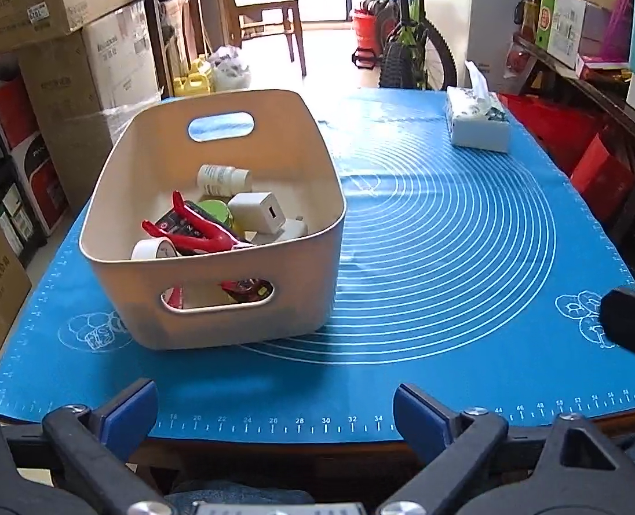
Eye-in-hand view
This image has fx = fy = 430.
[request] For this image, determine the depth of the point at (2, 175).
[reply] 95.3 centimeters
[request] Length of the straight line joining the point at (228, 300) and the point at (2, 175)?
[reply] 101.1 centimeters
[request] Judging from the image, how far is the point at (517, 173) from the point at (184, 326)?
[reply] 48.1 centimeters
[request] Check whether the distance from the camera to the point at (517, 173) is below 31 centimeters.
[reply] no
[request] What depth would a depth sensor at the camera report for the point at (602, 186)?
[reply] 89.7 centimeters
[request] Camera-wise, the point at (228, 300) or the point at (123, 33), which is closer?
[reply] the point at (228, 300)
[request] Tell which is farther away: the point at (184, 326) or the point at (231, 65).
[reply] the point at (231, 65)
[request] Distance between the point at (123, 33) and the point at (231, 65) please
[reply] 84.1 centimeters
